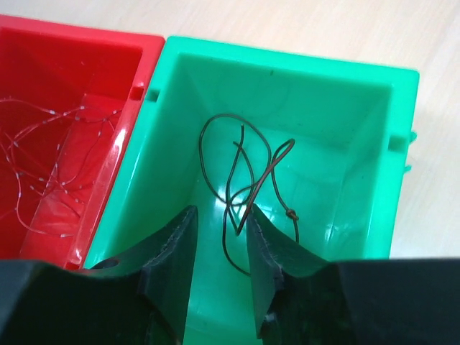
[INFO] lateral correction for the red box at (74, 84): Left.
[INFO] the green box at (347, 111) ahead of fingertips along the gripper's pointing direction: 0.044 m.
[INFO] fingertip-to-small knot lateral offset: Right: 0.045 m.
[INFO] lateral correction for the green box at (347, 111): Right.
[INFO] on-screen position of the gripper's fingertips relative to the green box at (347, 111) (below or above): Below.
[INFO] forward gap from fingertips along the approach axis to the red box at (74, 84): 0.102 m.
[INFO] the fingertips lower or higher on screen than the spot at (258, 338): Higher.
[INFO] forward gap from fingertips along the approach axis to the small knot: 0.018 m.
